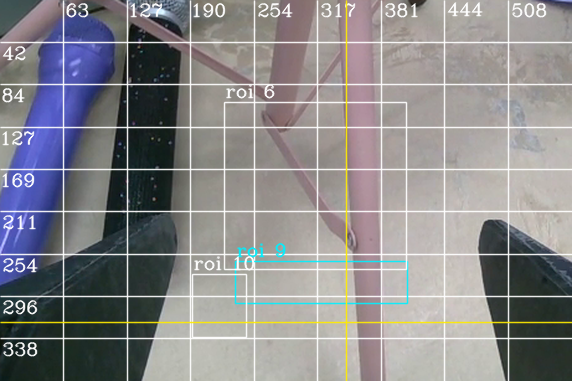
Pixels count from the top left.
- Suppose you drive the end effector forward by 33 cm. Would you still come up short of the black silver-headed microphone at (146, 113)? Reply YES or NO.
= NO
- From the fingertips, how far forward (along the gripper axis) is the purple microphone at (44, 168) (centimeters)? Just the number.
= 13
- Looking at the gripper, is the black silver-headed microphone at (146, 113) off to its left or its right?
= left
